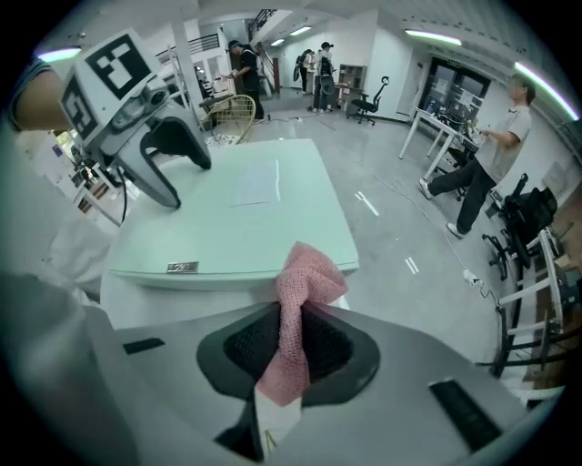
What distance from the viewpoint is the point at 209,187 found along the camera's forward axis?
15.8cm

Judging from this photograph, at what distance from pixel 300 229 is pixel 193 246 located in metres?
0.10

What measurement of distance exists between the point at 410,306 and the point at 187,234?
1124mm

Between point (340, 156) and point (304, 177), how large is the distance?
169.7 centimetres

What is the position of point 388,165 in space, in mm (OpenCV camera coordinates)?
(1217, -877, 1418)

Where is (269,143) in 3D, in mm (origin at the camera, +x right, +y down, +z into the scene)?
(-39, -159, 212)

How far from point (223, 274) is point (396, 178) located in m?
1.83

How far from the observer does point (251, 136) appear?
6.174ft

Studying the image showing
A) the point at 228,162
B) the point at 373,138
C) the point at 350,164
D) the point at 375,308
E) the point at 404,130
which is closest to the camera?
the point at 228,162

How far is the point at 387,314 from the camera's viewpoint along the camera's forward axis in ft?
2.16

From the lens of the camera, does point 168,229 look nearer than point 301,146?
Yes

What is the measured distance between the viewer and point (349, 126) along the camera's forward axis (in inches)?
81.59

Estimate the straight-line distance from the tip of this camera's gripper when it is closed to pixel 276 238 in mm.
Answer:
55

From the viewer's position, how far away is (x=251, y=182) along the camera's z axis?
0.16 m

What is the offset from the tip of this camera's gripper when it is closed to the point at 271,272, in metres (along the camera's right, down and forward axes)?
(-0.011, -0.019, 0.012)

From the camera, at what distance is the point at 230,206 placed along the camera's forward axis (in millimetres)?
140

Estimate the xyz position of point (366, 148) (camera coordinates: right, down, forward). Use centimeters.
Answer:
(103.7, -120.7, 161.5)

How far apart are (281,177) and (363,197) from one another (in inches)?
47.15

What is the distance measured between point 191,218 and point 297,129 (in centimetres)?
249.9

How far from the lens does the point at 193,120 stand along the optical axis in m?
0.14

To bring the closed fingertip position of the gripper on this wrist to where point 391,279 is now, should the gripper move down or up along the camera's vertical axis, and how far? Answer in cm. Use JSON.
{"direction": "down", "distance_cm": 24.2}

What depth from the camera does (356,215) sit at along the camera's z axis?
1.02m

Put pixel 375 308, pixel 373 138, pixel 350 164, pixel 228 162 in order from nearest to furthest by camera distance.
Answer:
pixel 228 162
pixel 375 308
pixel 350 164
pixel 373 138

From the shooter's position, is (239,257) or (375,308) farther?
(375,308)

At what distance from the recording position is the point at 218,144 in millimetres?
771

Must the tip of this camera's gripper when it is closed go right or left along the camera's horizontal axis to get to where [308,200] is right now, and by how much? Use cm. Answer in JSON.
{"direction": "right", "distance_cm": 2.4}

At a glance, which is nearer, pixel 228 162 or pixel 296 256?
pixel 296 256
